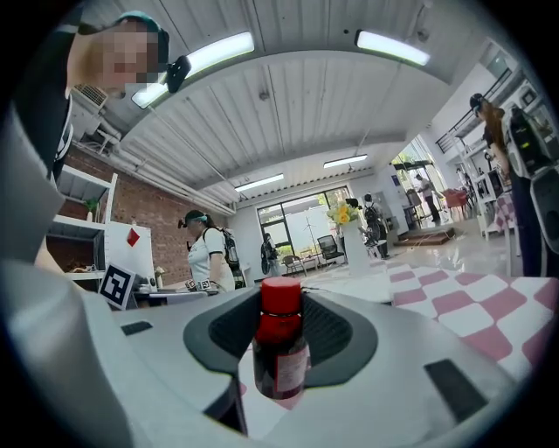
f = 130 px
**Question:** Need to know how much deeper pixel (x=336, y=246) is than pixel (x=258, y=169).
**Answer:** 0.89 m.

**Question:** Which one is farther, camera-wise: pixel (x=391, y=192) or pixel (x=341, y=125)?
**Answer:** Pixel (x=391, y=192).

**Question:** Looking at this photo, what's the depth of pixel (x=265, y=140)?
**Answer:** 2.33 m.

**Question:** how about pixel (x=309, y=176), is it farther than 2.2 m from the camera
Answer yes or no.
**Answer:** Yes.

**Question:** So how far away from us is pixel (x=384, y=150) in this picture?
**Answer:** 3.23 m.

